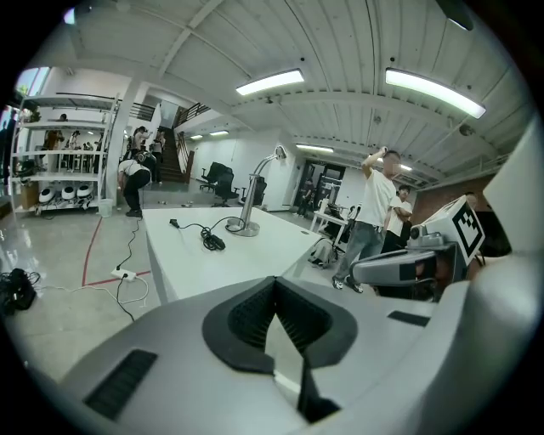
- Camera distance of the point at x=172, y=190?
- Around 2.896 metres
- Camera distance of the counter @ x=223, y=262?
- Around 0.322 metres
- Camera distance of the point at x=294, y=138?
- Around 3.862 metres
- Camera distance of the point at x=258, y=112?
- Around 2.795 metres
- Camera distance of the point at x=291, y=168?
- Around 4.376 metres
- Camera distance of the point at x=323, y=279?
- Around 1.624 metres
